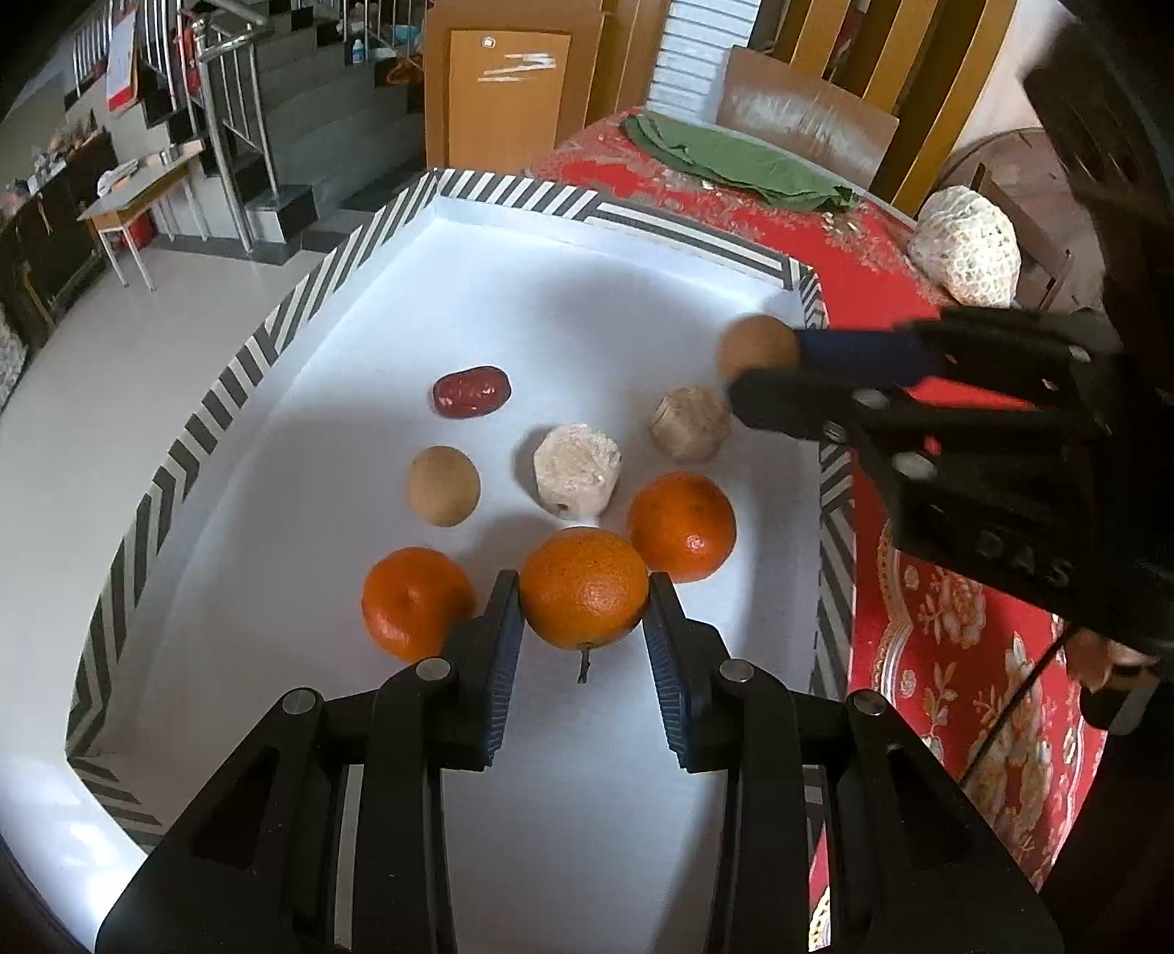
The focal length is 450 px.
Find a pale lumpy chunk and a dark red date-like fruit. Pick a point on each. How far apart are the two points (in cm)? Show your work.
Pale lumpy chunk: at (578, 470), depth ≈ 14.3 cm
Dark red date-like fruit: at (470, 391), depth ≈ 16.0 cm
Difference in the image plane ≈ 4.9 cm
Depth difference = 16.0 − 14.3 = 1.7 cm
Distance = √(difference in the image plane² + depth difference²) = √(4.9² + 1.7²) = 5.2 cm
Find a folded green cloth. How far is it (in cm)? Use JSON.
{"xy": [734, 158], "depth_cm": 33.8}
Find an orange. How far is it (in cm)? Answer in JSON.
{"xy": [584, 591], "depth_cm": 10.3}
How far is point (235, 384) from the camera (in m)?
0.129
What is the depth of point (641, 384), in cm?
18.9
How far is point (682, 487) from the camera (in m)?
0.135
